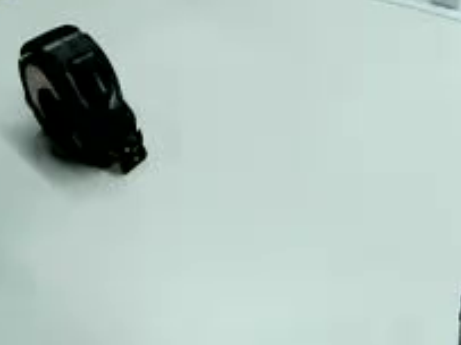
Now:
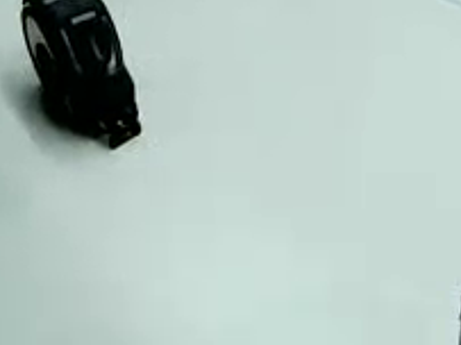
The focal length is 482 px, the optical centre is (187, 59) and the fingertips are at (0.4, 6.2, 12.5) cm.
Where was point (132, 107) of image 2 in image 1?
[135, 134]
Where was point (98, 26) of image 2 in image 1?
[98, 63]
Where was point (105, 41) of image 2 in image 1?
[106, 77]
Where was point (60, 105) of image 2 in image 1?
[68, 142]
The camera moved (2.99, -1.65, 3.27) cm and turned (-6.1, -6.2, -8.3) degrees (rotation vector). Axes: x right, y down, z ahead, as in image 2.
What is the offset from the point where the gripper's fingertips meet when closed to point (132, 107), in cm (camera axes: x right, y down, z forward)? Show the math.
Match in image 1: (135, 134)
Lens distortion: small
Corrected for the turn = (135, 134) rotated by (6.1, 6.2, 8.3) degrees = (181, 78)
Parallax in x = 181 − 132 = 49 px
Pixels from centre = 181 − 187 = -6 px
Depth = (focal length × move right − pixels from centre × move ahead) ÷ parallax = (482 × 2.99 − (-6) × 3.27) ÷ 49 = (1441.18 − (-19.62)) ÷ 49 = 1460.8 ÷ 49 = 29.8 cm
Right of the camera = (x − centre x) × depth ÷ focal length = (132 − 187) × 29.8 ÷ 482 = -3.4 cm
Down from the camera = (y − centre y) × depth ÷ focal length = (107 − 59) × 29.8 ÷ 482 = 3.0 cm
From the fingertips = (right, down, depth) − fingertips = (-3.4, 3.0, 29.8) − (0.4, 6.2, 12.5) = (-3.8, -3.2, 17.3) cm
Is that point where the fingertips would close? no
